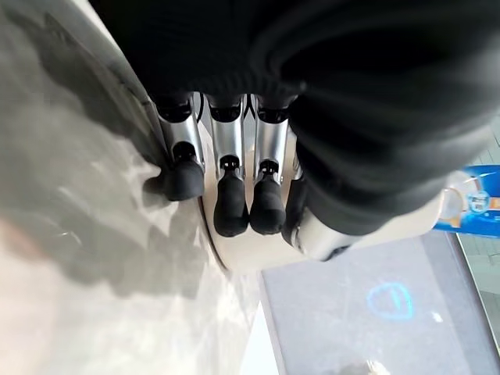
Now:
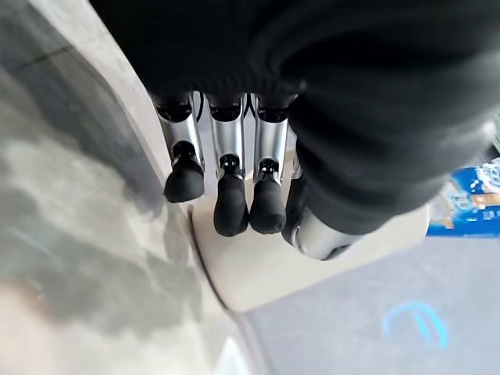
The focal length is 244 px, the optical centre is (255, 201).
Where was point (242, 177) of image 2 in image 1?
on the gripper
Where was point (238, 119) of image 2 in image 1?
on the gripper
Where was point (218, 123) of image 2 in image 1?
on the gripper
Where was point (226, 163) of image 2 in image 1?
on the gripper
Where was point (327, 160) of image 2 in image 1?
on the gripper
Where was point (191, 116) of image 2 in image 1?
on the gripper
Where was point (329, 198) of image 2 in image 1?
on the gripper
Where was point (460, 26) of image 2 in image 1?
on the gripper
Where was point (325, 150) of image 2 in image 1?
on the gripper
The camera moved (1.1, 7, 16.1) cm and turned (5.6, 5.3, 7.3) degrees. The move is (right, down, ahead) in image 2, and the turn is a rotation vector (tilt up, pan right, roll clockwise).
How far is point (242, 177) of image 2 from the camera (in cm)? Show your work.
Match in image 1: it moves with the camera, so can't triangulate
Depth ≈ 13.6 cm
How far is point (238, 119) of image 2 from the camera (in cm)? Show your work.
Match in image 1: it moves with the camera, so can't triangulate
Depth ≈ 12.6 cm
